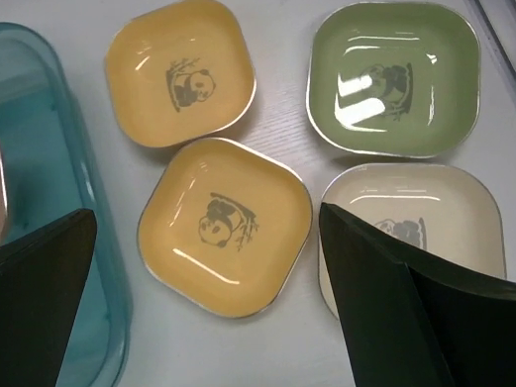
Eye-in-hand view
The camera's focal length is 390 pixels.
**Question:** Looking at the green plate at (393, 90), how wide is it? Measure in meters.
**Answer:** approx. 0.143 meters

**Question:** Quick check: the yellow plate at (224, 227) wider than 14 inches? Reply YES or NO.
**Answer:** NO

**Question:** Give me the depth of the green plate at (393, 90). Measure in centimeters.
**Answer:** approx. 37.2 centimeters

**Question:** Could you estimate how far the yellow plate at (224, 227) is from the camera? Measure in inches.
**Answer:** approx. 15.0 inches

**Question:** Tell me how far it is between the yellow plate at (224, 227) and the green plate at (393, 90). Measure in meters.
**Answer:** approx. 0.209 meters

